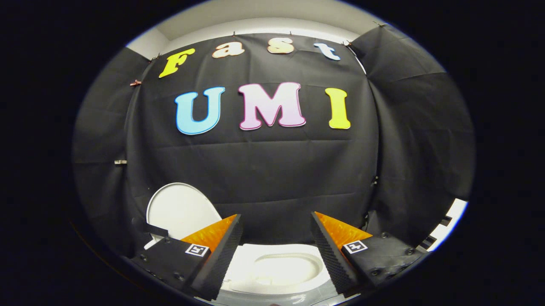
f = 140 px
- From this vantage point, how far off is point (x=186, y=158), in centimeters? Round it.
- 65 cm.
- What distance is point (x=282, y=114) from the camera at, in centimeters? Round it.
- 70 cm.
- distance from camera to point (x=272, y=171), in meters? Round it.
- 0.71 m.
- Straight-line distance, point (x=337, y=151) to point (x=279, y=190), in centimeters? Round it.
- 41 cm.
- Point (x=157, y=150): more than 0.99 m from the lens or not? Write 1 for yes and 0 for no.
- 0
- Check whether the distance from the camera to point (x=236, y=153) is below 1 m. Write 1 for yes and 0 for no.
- 1
